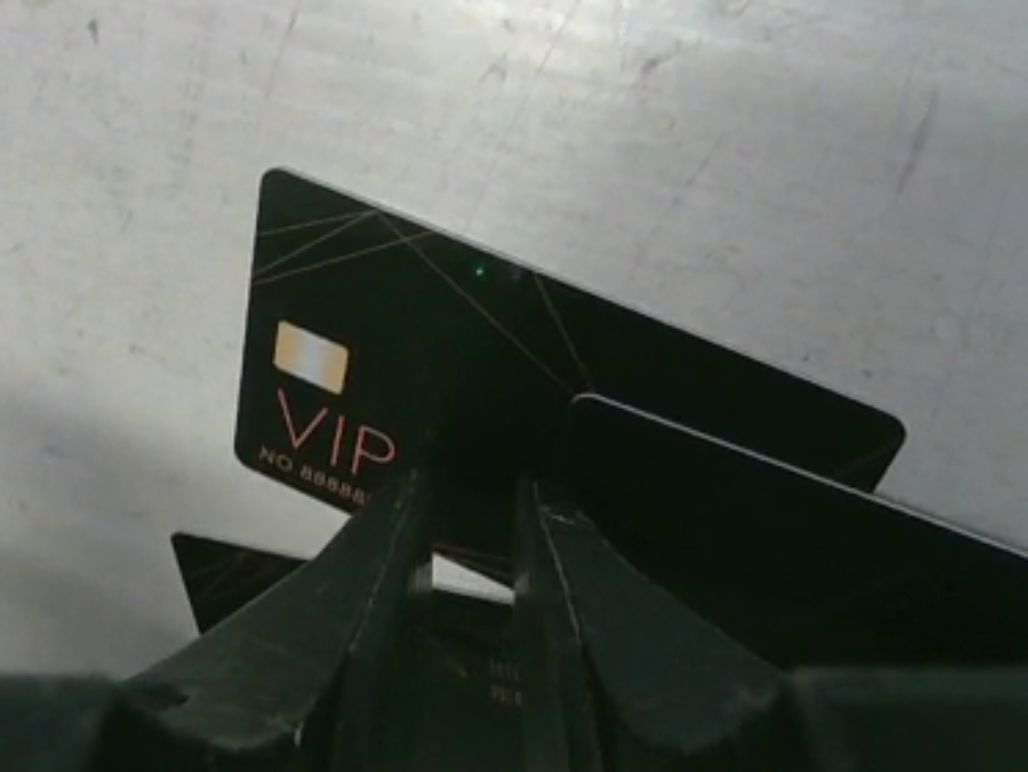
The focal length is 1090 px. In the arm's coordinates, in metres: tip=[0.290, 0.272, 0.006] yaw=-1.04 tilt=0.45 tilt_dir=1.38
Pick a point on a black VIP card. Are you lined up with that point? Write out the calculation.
Black VIP card: pixel (403, 346)
Spot straight below the gripper: (483, 474)
Error right in the picture ≈ -0.011 m
Error up in the picture ≈ 0.018 m
Picture right, in the arm's axes = (cos(yaw), sin(yaw)) = (cos(-1.04), sin(-1.04)) = (0.506, -0.862)
Picture up, in the arm's axes = (-sin(yaw), cos(yaw)) = (0.862, 0.506)
Move = error right × picture right + error up × picture up = -0.011 × (0.506, -0.862) + 0.018 × (0.862, 0.506) = (0.010, 0.019) m
Goal = tip + move = (0.290, 0.272) + (0.010, 0.019) = (0.300, 0.291) m
Distance to move = √(0.010² + 0.019²) = 0.021 m
Lined up (within 0.02 m)? 0.021 ≥ 0.02, so no
